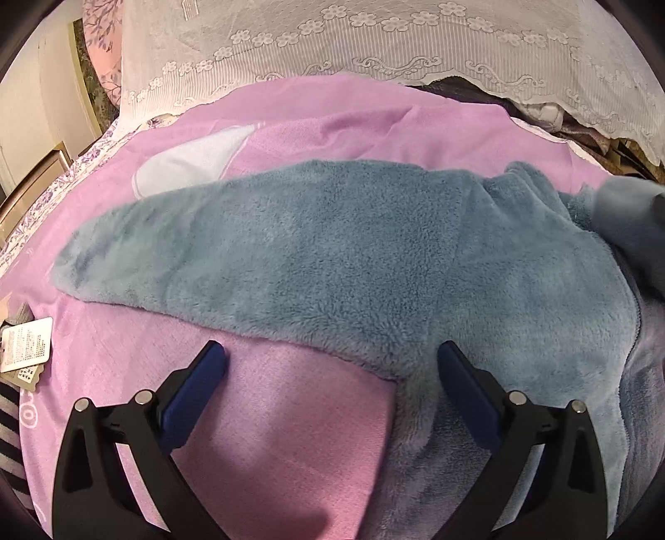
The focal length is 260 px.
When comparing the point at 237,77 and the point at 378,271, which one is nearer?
the point at 378,271

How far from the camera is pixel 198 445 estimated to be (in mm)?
75

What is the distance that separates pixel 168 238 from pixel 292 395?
12.5cm

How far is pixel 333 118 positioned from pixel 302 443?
0.851 ft

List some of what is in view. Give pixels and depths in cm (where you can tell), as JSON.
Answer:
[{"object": "white lace cover", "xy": [374, 37]}, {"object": "small blue-grey fleece garment", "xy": [332, 253], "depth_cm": 11.5}, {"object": "white paper tag", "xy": [27, 344]}, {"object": "pink blanket", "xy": [287, 420], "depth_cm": 8.4}]

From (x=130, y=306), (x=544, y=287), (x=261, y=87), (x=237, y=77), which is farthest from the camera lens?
(x=237, y=77)

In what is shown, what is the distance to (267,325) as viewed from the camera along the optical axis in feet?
0.329

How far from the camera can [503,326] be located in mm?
89

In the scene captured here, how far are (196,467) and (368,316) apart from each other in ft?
0.312

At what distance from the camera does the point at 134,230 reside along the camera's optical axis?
0.511ft

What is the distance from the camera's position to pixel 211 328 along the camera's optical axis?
0.368 feet

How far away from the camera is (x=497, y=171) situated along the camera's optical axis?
208mm

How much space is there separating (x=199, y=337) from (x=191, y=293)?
2.3 cm

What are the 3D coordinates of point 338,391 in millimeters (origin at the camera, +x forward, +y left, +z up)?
(89, -3, -45)

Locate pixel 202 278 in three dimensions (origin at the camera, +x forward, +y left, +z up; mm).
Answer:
(119, 65, -3)

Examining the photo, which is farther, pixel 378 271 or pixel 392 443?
pixel 378 271

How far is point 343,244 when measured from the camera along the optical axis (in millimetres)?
118

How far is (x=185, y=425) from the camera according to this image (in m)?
0.064
